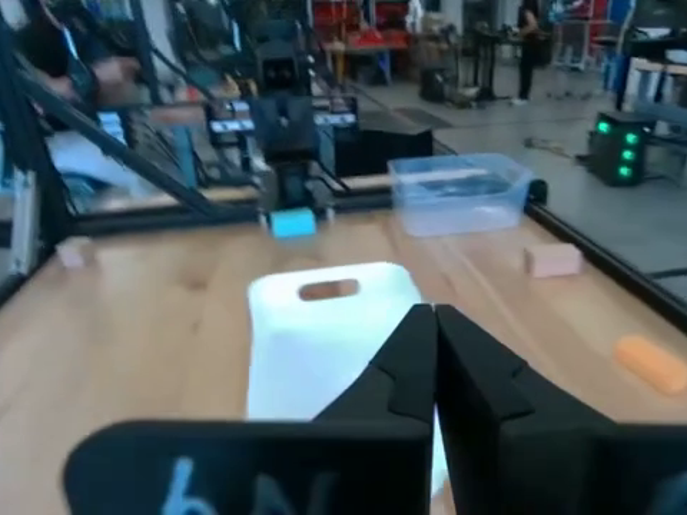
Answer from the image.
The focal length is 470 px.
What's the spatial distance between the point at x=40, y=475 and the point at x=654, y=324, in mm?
559 millimetres.

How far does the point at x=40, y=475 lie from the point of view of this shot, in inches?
14 inches.

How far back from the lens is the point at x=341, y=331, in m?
0.47 metres.

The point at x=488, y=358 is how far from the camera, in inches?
3 inches.

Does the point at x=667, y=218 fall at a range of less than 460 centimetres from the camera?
Yes.

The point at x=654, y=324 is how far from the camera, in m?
0.45 metres.

